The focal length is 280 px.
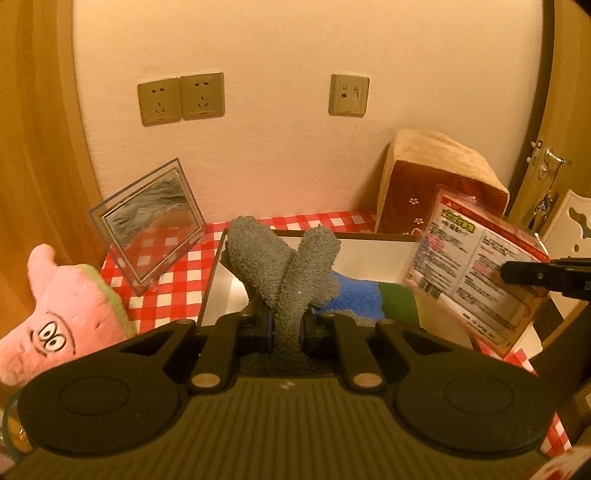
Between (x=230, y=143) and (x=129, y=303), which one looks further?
(x=230, y=143)

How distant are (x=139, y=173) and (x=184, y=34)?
30.5cm

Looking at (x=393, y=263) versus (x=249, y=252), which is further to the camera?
(x=393, y=263)

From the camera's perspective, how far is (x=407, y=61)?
47.8 centimetres

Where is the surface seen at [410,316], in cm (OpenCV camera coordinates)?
(19.8, 13.1, 39.8)

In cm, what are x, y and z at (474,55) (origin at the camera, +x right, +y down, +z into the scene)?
(48.6, -46.5, 47.1)

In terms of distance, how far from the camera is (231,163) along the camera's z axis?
1.837ft

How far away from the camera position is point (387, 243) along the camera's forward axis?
433mm

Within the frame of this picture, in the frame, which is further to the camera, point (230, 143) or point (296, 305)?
point (230, 143)

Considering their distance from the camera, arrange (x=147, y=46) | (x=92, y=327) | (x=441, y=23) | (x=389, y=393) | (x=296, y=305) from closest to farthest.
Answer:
(x=389, y=393) → (x=296, y=305) → (x=92, y=327) → (x=147, y=46) → (x=441, y=23)

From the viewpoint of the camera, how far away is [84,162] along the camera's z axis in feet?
1.438

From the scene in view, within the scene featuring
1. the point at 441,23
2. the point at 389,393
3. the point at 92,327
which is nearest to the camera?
the point at 389,393

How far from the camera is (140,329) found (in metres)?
0.391

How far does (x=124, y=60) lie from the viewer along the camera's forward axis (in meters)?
0.377

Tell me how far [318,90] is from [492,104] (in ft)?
1.785

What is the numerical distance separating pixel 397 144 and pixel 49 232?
2.085ft

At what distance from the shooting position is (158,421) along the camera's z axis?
0.042 meters

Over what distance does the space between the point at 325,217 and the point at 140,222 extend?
414mm

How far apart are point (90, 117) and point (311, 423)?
0.618m

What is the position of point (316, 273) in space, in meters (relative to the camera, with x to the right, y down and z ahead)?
(0.012, 0.016, 0.118)

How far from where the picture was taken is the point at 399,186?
436 millimetres

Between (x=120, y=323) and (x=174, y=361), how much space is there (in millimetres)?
323

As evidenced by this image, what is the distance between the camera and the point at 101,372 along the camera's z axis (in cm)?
5.4
